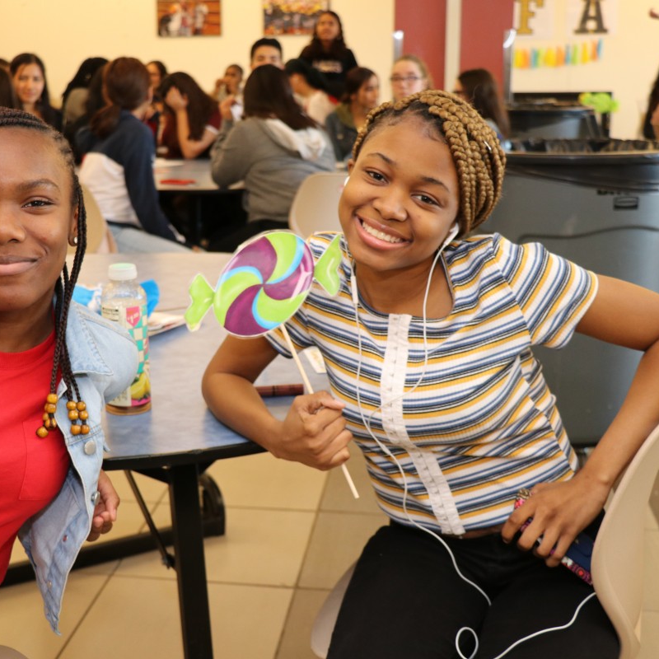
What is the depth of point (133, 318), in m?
1.448
